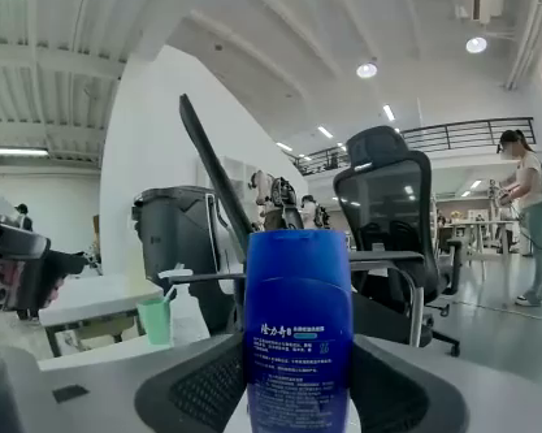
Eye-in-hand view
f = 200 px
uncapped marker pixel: No uncapped marker in this image.
